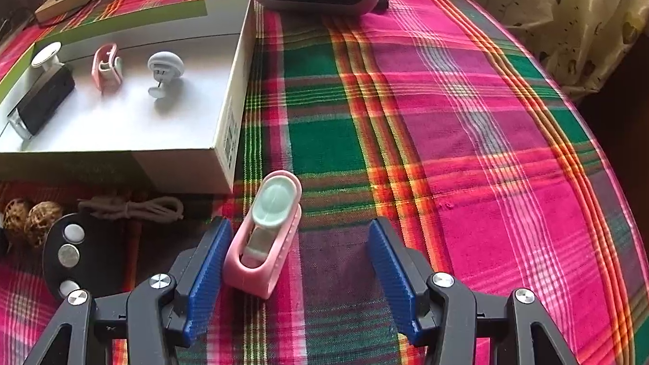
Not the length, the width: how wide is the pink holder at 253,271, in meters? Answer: 0.020
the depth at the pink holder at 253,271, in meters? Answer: 0.098
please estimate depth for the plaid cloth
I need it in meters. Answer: 0.167
